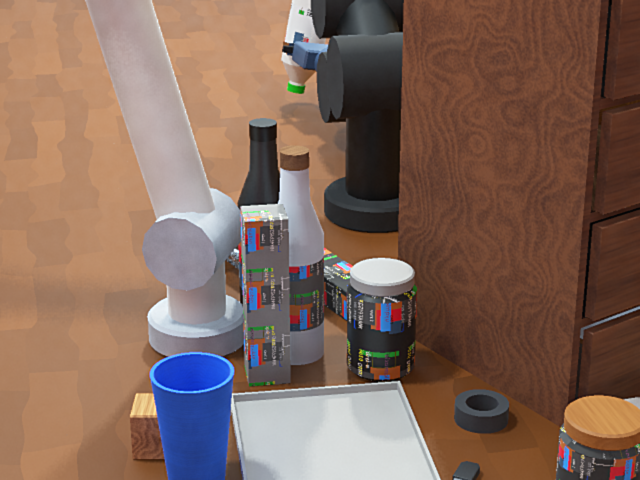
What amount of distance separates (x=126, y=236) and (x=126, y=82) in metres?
0.432

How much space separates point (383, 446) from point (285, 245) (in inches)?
8.63

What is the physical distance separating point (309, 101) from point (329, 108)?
1.012 feet

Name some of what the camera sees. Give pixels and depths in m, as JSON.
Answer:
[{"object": "box", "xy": [266, 294], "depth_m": 1.333}, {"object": "cup", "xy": [193, 414], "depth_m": 1.151}]

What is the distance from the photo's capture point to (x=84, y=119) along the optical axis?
7.172 feet

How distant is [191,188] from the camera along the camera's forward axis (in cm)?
137.5

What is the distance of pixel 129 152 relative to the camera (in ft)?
6.682

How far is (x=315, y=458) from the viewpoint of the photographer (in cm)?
124.2

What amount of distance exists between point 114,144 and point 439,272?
825 millimetres

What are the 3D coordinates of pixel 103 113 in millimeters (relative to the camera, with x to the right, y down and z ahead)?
(-361, -211, 2215)

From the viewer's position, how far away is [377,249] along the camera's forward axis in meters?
1.696

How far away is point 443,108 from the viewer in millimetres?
1333

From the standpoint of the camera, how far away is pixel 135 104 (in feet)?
4.404

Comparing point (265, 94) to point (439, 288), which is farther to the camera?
point (265, 94)

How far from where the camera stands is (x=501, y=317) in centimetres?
133.4

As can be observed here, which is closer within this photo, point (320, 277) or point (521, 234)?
point (521, 234)

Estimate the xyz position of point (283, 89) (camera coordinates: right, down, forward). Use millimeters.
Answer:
(-64, -265, 2340)

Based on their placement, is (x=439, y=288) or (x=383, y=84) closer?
(x=439, y=288)
